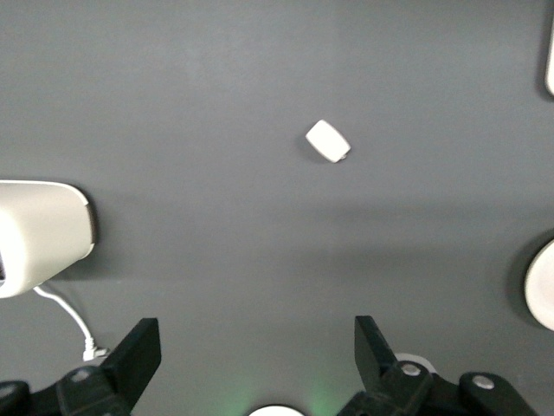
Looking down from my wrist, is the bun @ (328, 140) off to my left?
no
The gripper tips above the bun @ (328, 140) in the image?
no
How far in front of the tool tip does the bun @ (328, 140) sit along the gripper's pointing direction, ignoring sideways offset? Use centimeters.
33.8 cm
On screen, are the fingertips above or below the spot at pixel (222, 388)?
above
